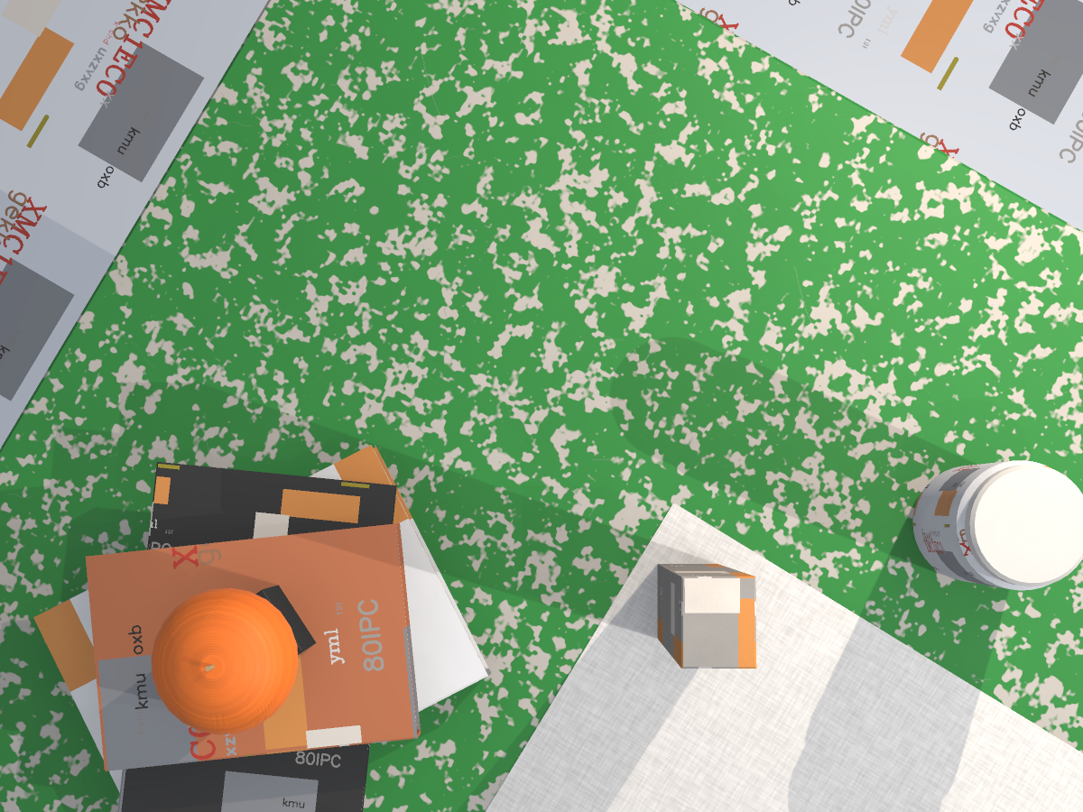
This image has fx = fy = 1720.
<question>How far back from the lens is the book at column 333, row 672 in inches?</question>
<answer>37.5</answer>
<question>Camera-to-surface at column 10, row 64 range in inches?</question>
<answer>67.7</answer>
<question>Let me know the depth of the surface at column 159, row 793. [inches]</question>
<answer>38.4</answer>
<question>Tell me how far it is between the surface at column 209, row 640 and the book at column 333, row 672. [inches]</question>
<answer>5.1</answer>
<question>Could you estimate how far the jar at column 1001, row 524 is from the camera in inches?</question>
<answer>34.9</answer>
